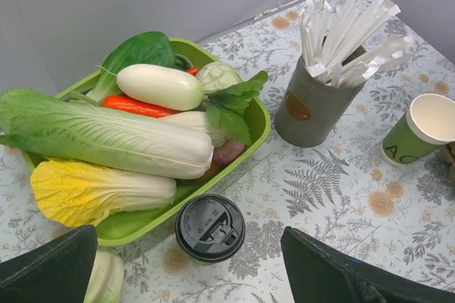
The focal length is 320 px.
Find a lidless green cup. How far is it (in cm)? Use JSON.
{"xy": [430, 125], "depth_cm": 48.4}
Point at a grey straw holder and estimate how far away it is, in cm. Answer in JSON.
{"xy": [311, 107], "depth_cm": 49.4}
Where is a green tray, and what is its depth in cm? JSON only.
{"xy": [122, 227], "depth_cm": 50.5}
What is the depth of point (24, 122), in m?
0.419
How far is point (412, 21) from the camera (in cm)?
74.2
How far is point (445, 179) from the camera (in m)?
0.571
